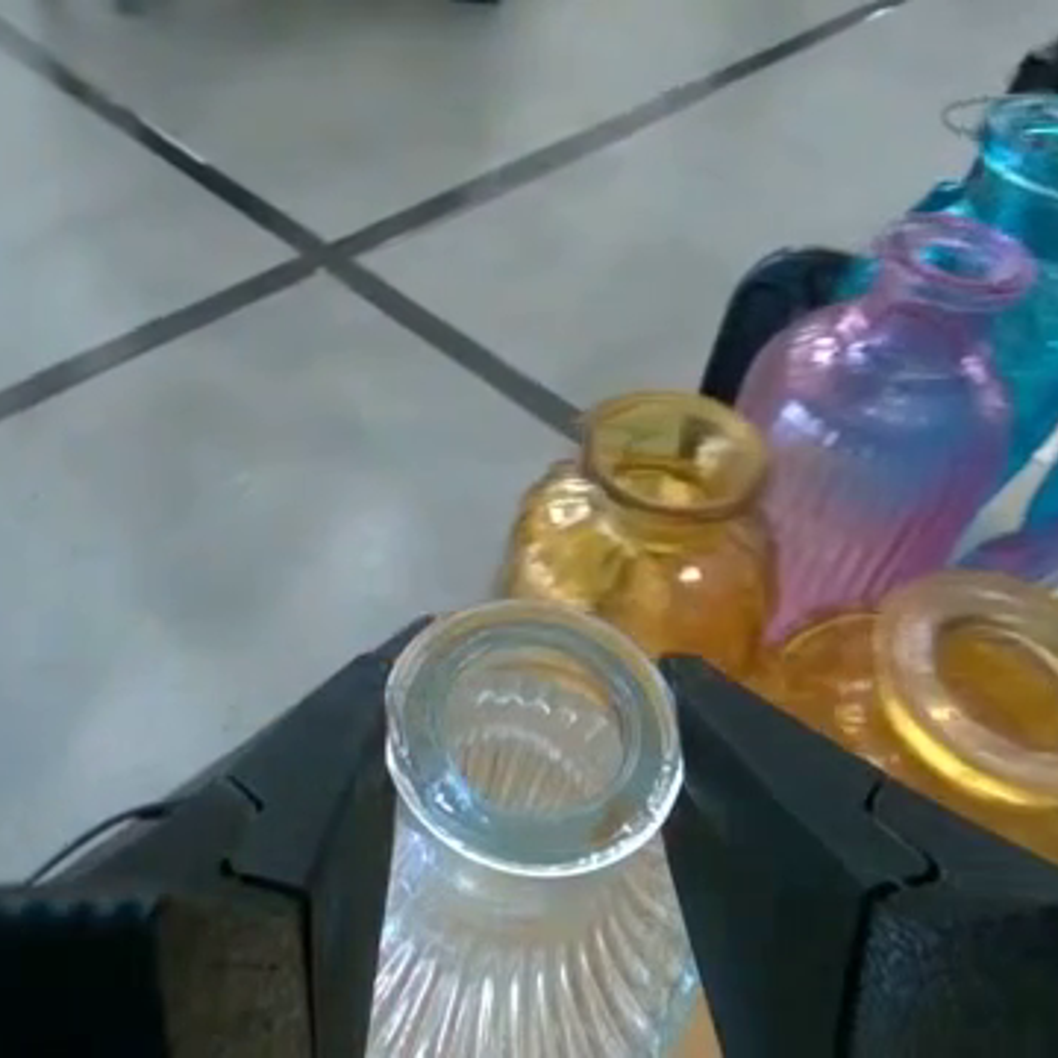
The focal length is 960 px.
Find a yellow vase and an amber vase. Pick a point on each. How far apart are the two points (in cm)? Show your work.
Yellow vase: pixel (968, 686), depth ≈ 15.7 cm
Amber vase: pixel (642, 548), depth ≈ 17.5 cm
Difference across the image ≈ 5.6 cm
Depth difference = 17.5 - 15.7 = 1.8 cm
Distance = sqrt(difference across the image^2 + depth difference^2) = sqrt(5.6^2 + 1.8^2) = 5.9 cm
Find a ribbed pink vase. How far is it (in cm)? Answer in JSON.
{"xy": [871, 398], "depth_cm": 20.9}
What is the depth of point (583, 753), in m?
0.099
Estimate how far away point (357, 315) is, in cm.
190.4
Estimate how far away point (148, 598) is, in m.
1.403
